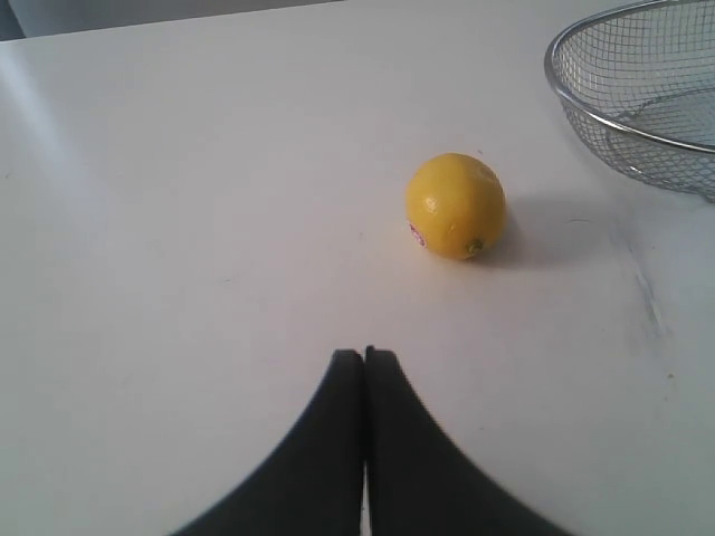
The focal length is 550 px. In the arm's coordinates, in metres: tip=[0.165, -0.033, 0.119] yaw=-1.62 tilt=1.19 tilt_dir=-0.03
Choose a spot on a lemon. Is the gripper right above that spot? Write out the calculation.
Lemon: pixel (455, 200)
Going straight down, the gripper lands: below the image
Offset right in the image ≈ 0.047 m
Offset up in the image ≈ 0.161 m
Image right, in the arm's axes = (cos(yaw), sin(yaw)) = (cos(-1.62), sin(-1.62)) = (-0.049, -0.999)
Image up, in the arm's axes = (-sin(yaw), cos(yaw)) = (0.999, -0.049)
Move = offset right · image right + offset up · image up = 0.047 · (-0.049, -0.999) + 0.161 · (0.999, -0.049) = (0.159, -0.055) m
Target = tip + move = (0.165, -0.033) + (0.159, -0.055) = (0.324, -0.088) m
Length of the move = √(0.159² + (-0.055)²) = 0.168 m
Lined up (within 0.02 m)? 0.168 ≥ 0.02, so no
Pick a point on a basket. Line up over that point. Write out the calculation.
Basket: pixel (631, 69)
Going straight down, the gripper lands: below the image
Offset right in the image ≈ 0.211 m
Offset up in the image ≈ 0.348 m
Image right, in the arm's axes = (cos(yaw), sin(yaw)) = (cos(-1.62), sin(-1.62)) = (-0.049, -0.999)
Image up, in the arm's axes = (-sin(yaw), cos(yaw)) = (0.999, -0.049)
Move = offset right · image right + offset up · image up = 0.211 · (-0.049, -0.999) + 0.348 · (0.999, -0.049) = (0.337, -0.228) m
Target = tip + move = (0.165, -0.033) + (0.337, -0.228) = (0.502, -0.261) m
Length of the move = √(0.337² + (-0.228)²) = 0.407 m
Lined up before moving (within 0.02 m)? 0.407 ≥ 0.02, so no
